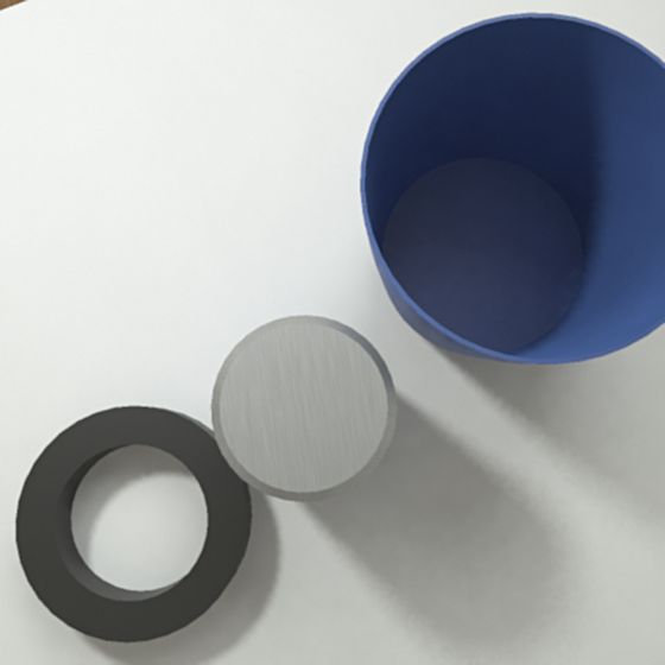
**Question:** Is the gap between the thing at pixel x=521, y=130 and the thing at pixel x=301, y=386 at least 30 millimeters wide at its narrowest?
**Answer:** no

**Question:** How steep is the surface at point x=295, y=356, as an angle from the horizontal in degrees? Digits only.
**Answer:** 0

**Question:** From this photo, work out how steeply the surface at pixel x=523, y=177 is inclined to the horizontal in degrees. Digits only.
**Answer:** 0

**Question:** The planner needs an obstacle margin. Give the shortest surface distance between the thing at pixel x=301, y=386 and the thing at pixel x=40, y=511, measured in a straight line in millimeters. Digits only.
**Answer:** 10

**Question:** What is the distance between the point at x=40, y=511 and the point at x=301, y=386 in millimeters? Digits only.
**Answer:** 168

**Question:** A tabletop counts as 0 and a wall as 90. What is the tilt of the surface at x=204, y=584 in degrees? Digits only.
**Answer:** 0

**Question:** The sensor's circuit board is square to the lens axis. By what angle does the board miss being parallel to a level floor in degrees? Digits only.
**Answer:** 7

